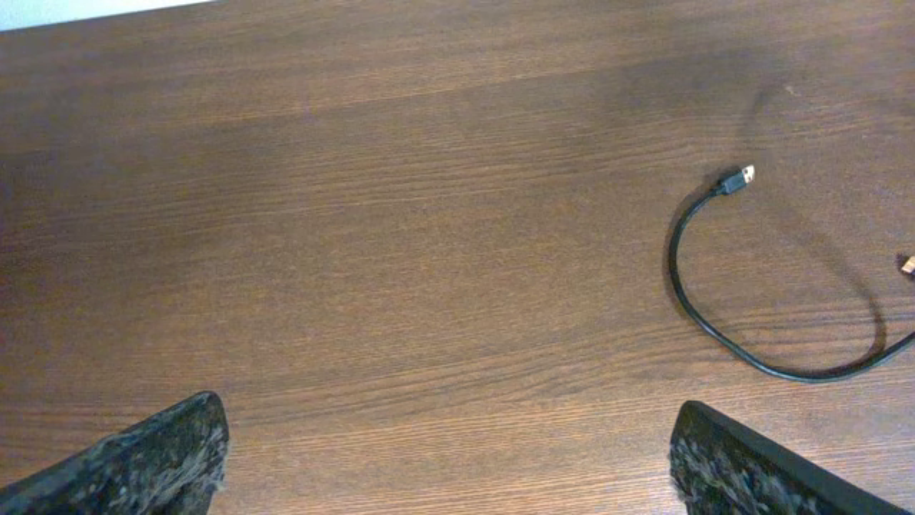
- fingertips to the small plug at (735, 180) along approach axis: 29.2 centimeters
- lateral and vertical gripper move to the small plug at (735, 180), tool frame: 22.4 centimeters to the right / 3.5 centimeters down
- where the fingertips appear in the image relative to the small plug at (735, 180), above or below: below
